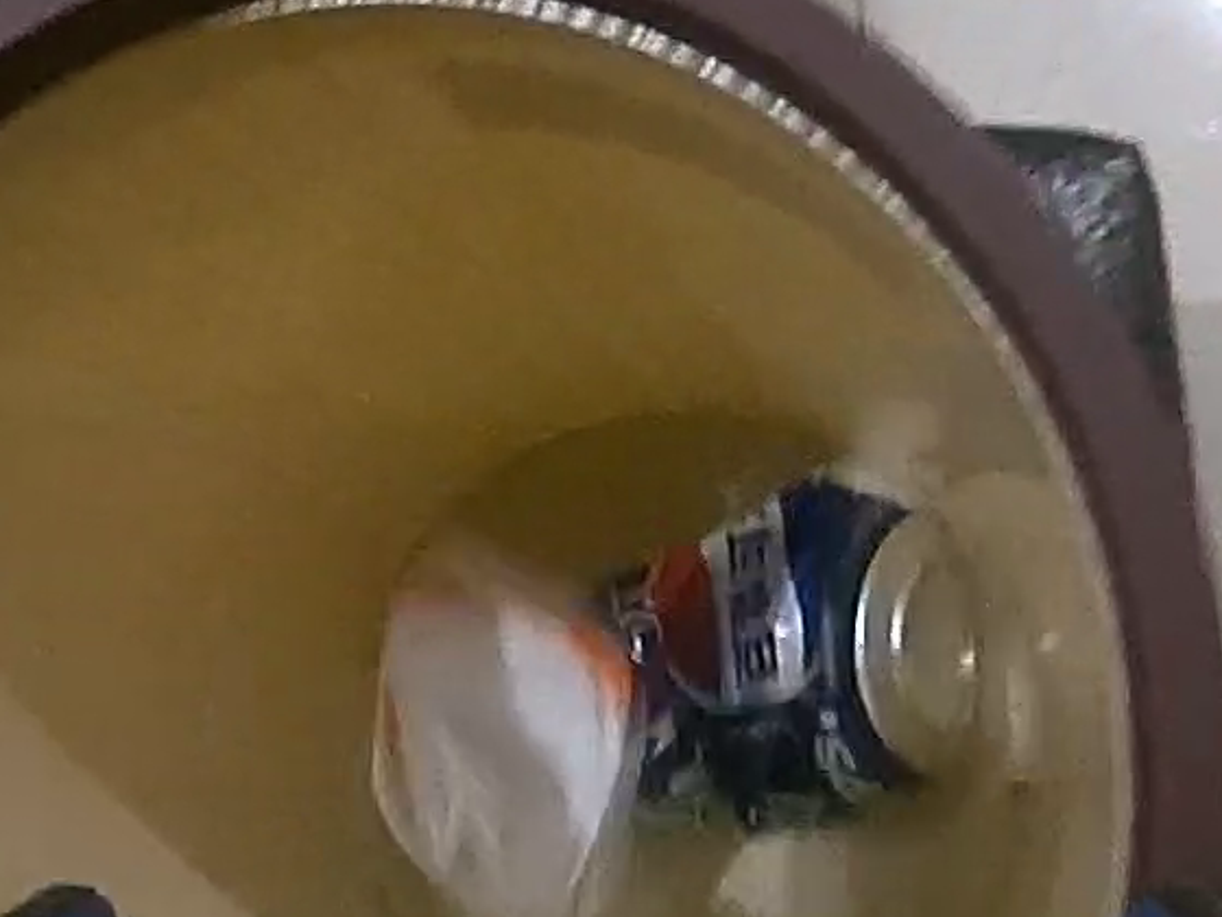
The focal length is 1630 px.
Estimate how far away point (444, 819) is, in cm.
40.7
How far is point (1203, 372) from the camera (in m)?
0.67
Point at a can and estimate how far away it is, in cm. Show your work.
Position in the image: (801, 651)
Edge pixels: (772, 496), (828, 821)
Size in pixels = √((828 − 772)² + (821 − 496)²) = 330 px
Actual size ≈ 8.4 cm
Depth = focal length × actual size ÷ size in pixels = 1630 × 8.4 ÷ 330 = 41.5 cm
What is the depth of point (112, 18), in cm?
22.9
